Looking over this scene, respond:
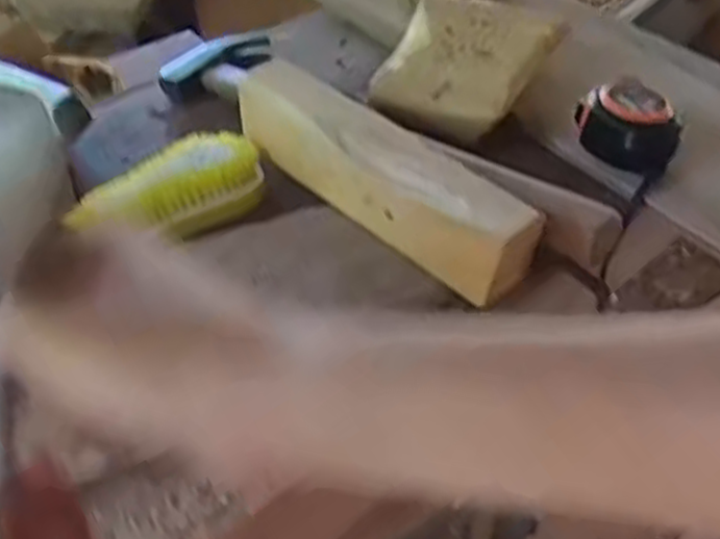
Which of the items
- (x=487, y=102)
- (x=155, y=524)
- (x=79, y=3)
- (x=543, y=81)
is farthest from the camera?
(x=79, y=3)

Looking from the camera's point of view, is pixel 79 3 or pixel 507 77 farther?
pixel 79 3

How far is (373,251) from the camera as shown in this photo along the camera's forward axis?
49.1 centimetres

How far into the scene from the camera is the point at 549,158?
1.973 feet

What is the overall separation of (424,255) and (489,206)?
53mm

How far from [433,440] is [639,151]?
13.67 inches

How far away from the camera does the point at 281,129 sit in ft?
1.694

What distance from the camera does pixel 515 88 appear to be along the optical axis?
1.923 ft

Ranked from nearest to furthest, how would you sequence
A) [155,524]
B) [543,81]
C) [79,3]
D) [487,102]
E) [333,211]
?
1. [155,524]
2. [333,211]
3. [487,102]
4. [543,81]
5. [79,3]

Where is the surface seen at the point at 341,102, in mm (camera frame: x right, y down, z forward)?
(-11, -101, 503)

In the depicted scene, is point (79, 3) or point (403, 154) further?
point (79, 3)

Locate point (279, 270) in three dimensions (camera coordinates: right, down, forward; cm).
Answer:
(-4.6, 0.0, 48.0)

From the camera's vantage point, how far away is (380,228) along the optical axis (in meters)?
0.490

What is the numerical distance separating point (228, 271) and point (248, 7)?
6.862ft

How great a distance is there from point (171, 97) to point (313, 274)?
9.34 inches

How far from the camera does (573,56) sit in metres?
0.652

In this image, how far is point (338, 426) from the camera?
0.261 meters

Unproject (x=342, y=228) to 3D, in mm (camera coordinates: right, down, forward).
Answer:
(-11, -25, 506)

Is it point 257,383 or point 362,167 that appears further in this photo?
point 362,167

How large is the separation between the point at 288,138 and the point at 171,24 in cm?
142.1

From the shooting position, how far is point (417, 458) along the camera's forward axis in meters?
0.269

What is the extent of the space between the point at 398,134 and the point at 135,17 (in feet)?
4.616

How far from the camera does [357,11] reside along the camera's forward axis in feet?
2.364
